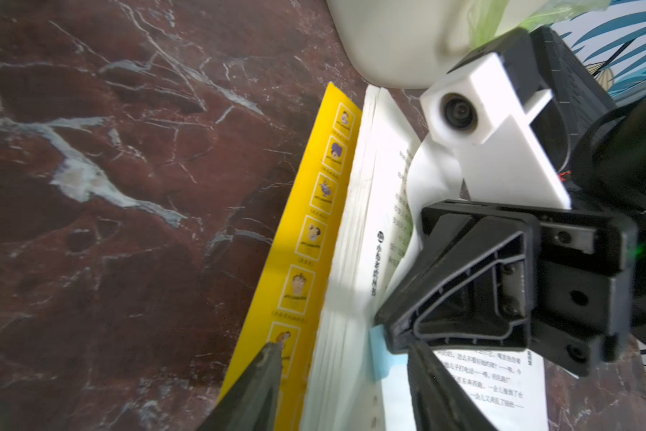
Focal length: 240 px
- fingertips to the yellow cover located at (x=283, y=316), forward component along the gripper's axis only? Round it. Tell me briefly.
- Estimated 0.02 metres.
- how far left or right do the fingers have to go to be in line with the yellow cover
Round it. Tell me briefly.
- Maybe 0.03 metres to the left.
